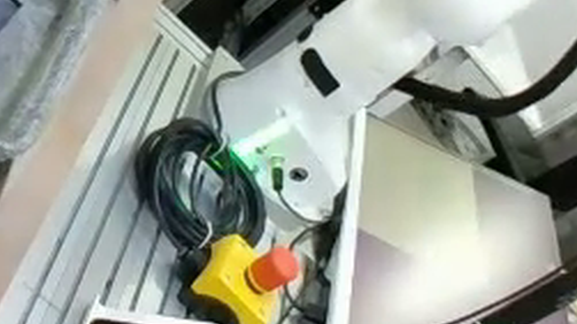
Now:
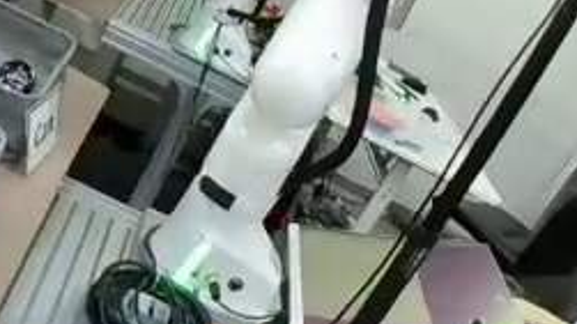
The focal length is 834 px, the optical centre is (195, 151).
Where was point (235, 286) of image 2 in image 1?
[297, 176]
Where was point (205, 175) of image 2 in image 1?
[312, 48]
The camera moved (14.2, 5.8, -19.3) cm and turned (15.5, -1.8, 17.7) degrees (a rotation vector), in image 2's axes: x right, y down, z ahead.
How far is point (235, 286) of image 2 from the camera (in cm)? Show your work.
In image 1: (297, 176)
Lens distortion: small
With the camera's turn undone = (297, 176) rotated by (-15.5, 1.8, -17.7) degrees = (367, 368)
Parallax in x = 367 - 235 = 132 px
Pixels from centre = 367 - 195 = 172 px
Depth = (focal length × move right - pixels from centre × move ahead) / parallax = (834 × 14.2 - 172 × (-19.3)) / 132 = (11842.8 - (-3319.6)) / 132 = 15162.4 / 132 = 114.9 cm
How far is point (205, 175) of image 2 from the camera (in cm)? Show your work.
In image 1: (312, 48)
Lens distortion: small
With the camera's turn undone = (312, 48) rotated by (-15.5, 1.8, -17.7) degrees = (336, 236)
Parallax in x = 336 - 205 = 131 px
Pixels from centre = 336 - 195 = 141 px
Depth = (focal length × move right - pixels from centre × move ahead) / parallax = (834 × 14.2 - 141 × (-19.3)) / 131 = (11842.8 - (-2721.3)) / 131 = 14564.1 / 131 = 111.2 cm
